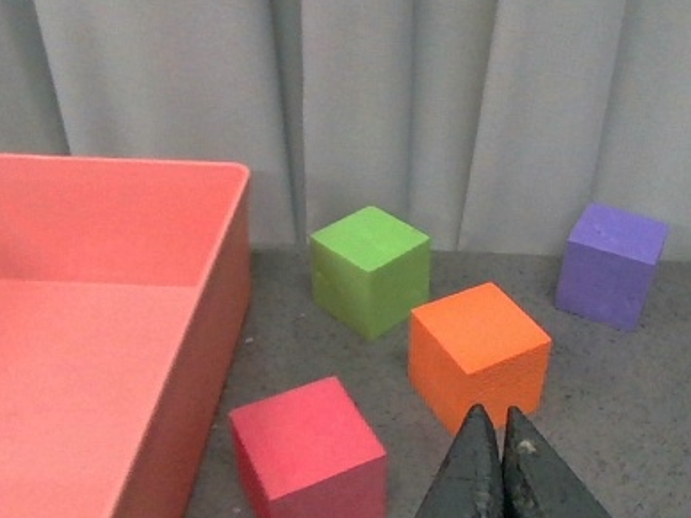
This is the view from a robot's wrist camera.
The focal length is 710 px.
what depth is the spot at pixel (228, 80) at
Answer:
52.6 cm
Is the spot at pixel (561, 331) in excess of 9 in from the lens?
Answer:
Yes
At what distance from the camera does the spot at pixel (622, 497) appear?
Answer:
37.9 cm
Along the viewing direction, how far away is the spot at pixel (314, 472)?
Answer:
32.6 cm
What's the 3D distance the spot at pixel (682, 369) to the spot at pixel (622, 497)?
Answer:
12.9 cm
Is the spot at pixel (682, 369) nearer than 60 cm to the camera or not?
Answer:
Yes
